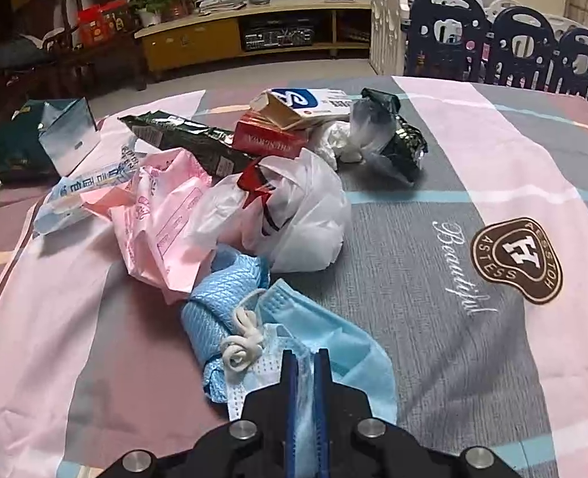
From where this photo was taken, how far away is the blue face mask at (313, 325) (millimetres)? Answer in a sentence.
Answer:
The depth of the blue face mask at (313, 325) is 140 mm.
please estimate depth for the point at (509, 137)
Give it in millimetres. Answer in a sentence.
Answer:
From where the picture was taken, the point at (509, 137) is about 341 mm away.
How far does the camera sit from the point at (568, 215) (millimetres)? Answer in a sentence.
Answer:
Judging by eye, the point at (568, 215) is 241 mm from the camera.
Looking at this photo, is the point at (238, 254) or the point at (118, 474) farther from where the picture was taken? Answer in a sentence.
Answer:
Depth comparison of the point at (238, 254) and the point at (118, 474): the farther is the point at (238, 254).
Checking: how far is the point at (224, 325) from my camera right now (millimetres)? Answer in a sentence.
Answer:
The point at (224, 325) has a depth from the camera of 167 mm.
